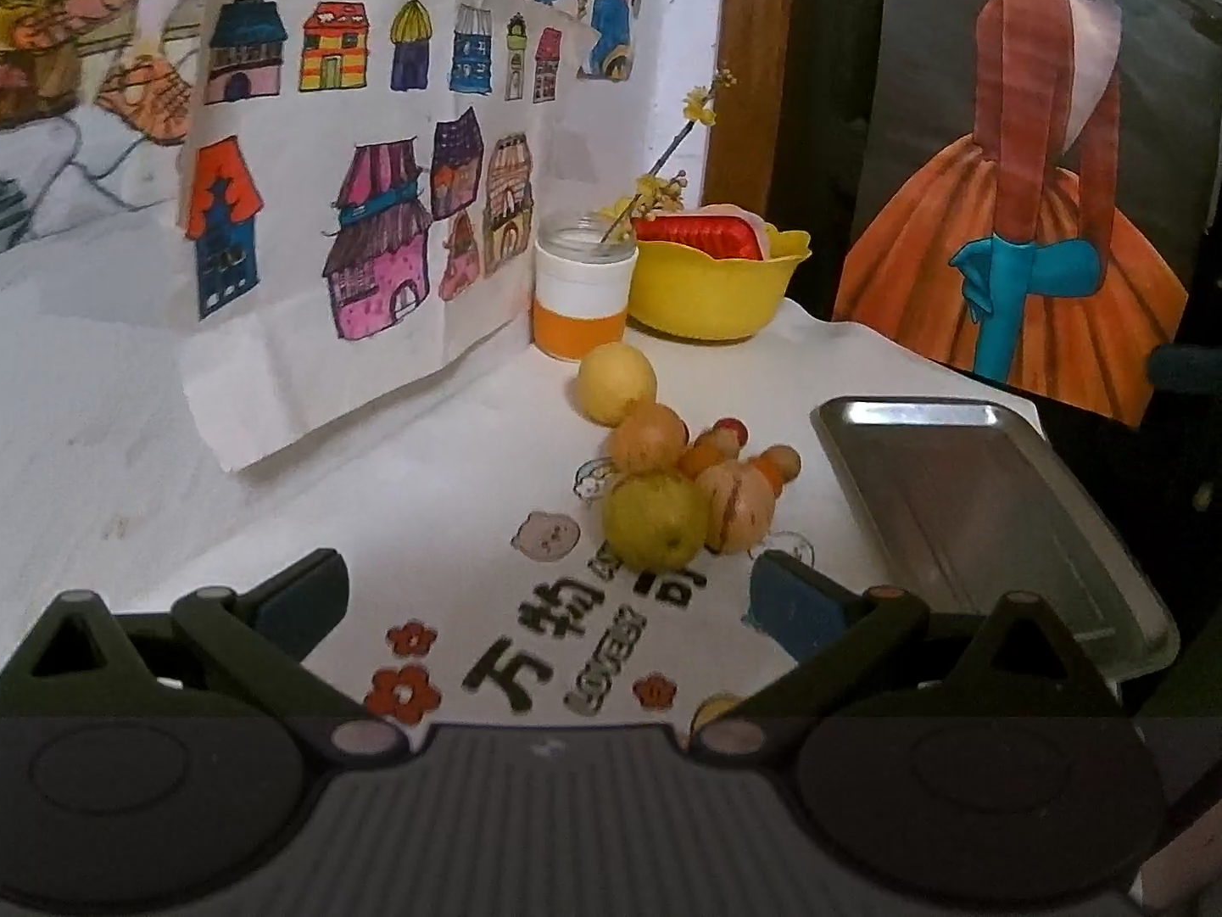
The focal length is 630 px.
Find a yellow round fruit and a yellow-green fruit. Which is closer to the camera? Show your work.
Yellow round fruit: pixel (616, 375), depth ≈ 40.9 cm
Yellow-green fruit: pixel (654, 517), depth ≈ 28.3 cm
Depths: 28.3 < 40.9
Answer: yellow-green fruit
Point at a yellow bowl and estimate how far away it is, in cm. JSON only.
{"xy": [687, 294], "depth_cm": 51.9}
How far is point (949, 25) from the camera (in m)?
0.60
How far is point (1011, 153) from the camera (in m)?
0.64
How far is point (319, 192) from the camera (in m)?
0.29
